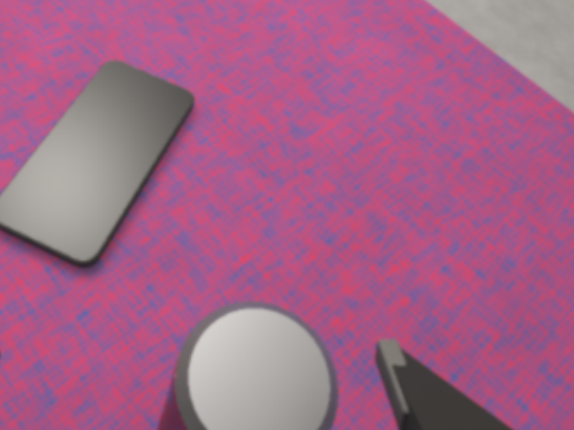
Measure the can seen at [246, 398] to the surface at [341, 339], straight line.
About 16.8 centimetres.
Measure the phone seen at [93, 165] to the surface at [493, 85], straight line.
About 32.4 centimetres.
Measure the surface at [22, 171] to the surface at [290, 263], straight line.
About 17.4 centimetres.
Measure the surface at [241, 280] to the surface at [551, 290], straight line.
About 20.1 centimetres.
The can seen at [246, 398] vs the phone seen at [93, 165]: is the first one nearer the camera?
Yes.
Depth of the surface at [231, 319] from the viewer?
About 18.9 centimetres.
